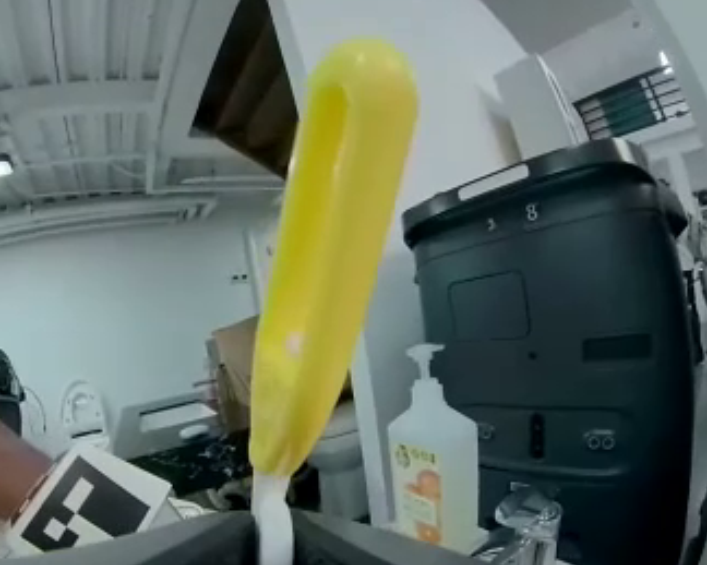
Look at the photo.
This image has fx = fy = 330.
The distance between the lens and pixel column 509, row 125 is 72.5 in.
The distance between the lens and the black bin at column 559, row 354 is 22.2 in.
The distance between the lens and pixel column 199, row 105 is 86.0 in.
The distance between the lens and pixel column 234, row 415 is 40.5 in.
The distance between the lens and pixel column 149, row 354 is 114.4 in.
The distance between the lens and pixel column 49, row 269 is 98.0 in.
